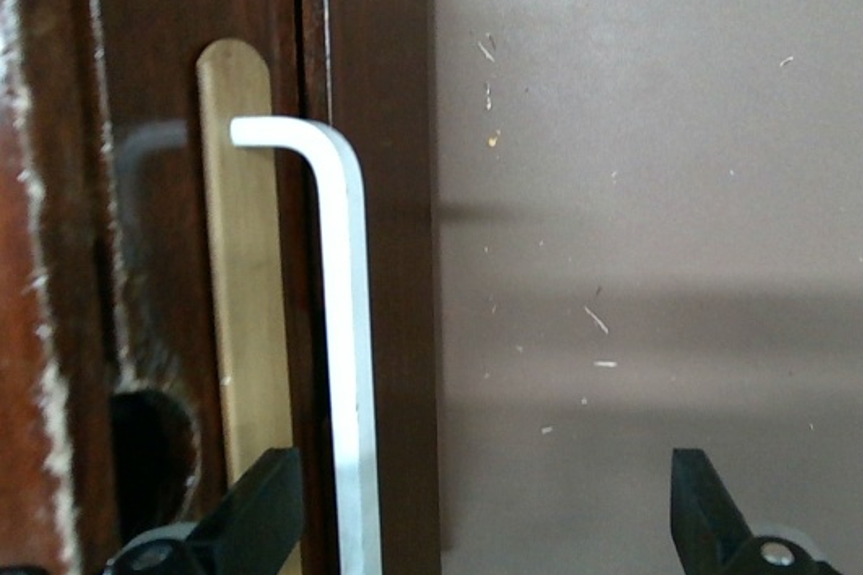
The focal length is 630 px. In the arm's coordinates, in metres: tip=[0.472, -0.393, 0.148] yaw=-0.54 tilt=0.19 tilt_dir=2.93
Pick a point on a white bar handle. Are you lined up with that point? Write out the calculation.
White bar handle: at (333, 164)
Going straight down, the gripper lands at: (560, 307)
Offset right in the picture ~ -0.038 m
Offset up in the picture ~ 0.079 m
Picture right, in the arm's axes = (cos(yaw), sin(yaw)) = (cos(-0.54), sin(-0.54)) = (0.858, -0.514)
Picture up, in the arm's axes = (-sin(yaw), cos(yaw)) = (0.514, 0.858)
Move = offset right * picture right + offset up * picture up = -0.038 * (0.858, -0.514) + 0.079 * (0.514, 0.858) = (0.008, 0.087) m
Target = tip + move = (0.472, -0.393) + (0.008, 0.087) = (0.480, -0.306) m
Length of the move = sqrt(0.008**2 + 0.087**2) = 0.087 m
Lined up (within 0.02 m)? 0.087 >= 0.02, so no
